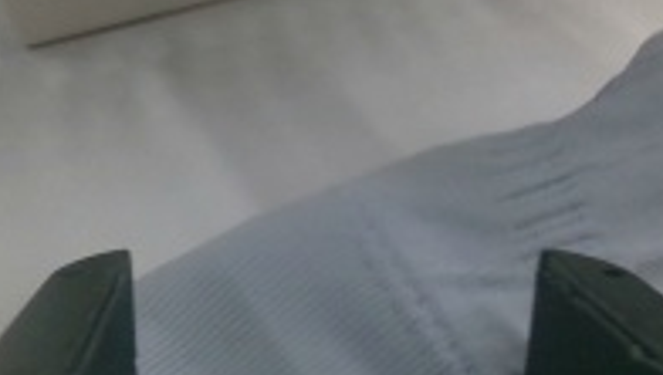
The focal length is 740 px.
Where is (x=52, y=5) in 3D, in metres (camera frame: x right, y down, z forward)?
(-0.079, -0.051, 0.206)

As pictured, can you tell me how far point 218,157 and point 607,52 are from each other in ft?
0.392

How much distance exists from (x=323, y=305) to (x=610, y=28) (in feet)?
0.482

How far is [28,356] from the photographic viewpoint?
71mm

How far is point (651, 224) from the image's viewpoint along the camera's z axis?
158mm

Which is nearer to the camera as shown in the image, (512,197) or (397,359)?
(397,359)

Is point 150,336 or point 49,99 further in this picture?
point 49,99

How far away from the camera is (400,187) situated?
0.161m

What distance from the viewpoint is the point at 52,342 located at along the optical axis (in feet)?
0.244

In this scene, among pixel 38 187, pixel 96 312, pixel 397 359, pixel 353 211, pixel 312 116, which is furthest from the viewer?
pixel 312 116

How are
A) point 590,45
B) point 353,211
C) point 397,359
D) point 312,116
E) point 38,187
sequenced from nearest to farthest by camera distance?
point 397,359 → point 353,211 → point 38,187 → point 312,116 → point 590,45

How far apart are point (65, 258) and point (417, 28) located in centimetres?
12.6

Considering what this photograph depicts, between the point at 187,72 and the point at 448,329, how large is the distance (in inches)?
4.70

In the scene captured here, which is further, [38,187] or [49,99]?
[49,99]

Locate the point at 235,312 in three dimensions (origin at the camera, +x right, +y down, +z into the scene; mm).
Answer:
(-19, 24, 138)

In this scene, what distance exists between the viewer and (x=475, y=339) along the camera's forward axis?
4.95 inches

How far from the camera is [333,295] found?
0.138 meters

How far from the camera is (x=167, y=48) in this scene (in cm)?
21.8

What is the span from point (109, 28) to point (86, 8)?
13 millimetres

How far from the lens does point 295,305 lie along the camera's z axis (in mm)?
137

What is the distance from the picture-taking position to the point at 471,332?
12.8 cm

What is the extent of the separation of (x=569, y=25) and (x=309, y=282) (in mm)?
138

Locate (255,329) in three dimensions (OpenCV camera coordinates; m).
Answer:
(-0.014, 0.027, 0.135)
